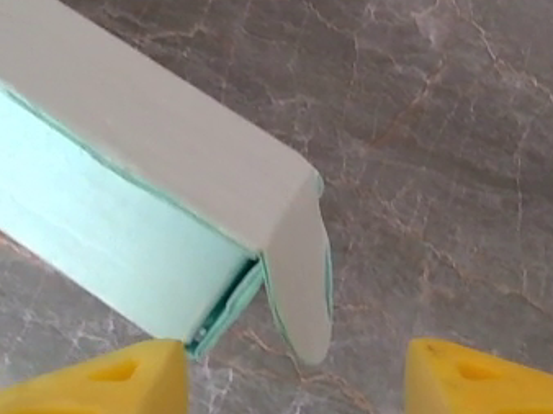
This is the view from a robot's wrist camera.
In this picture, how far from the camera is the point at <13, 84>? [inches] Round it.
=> 5in
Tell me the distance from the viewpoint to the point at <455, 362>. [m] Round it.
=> 0.08m
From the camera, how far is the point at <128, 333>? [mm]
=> 222mm
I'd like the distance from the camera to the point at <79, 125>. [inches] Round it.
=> 5in
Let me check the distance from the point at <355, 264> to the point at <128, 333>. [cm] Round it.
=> 8cm
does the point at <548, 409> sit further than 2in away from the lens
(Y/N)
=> Y
